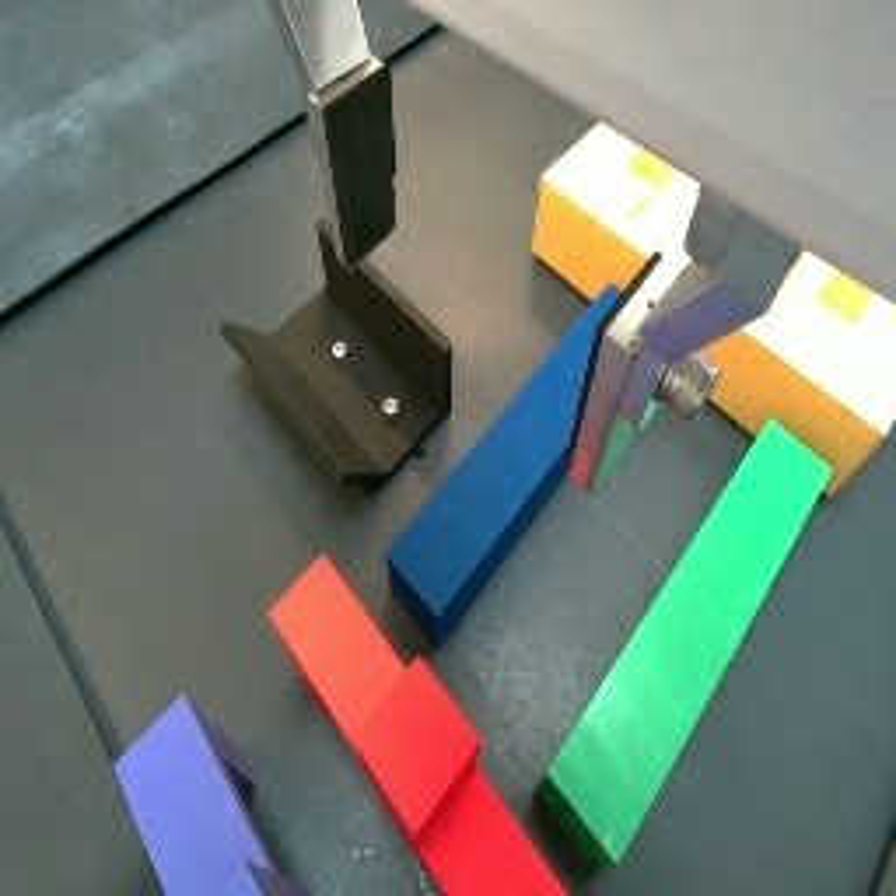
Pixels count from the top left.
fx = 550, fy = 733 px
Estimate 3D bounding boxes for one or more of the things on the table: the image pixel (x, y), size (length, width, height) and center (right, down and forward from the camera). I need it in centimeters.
black metal bracket: [358, 372]; [12.5, 8.7, 4.7]; [-7.1, -4.0, 34.1] cm

